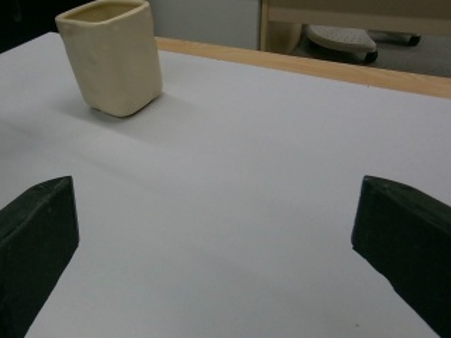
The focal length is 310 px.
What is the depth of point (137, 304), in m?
0.193
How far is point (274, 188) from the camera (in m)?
0.254
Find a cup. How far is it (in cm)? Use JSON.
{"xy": [107, 27], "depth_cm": 28.3}
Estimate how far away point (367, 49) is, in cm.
159.5
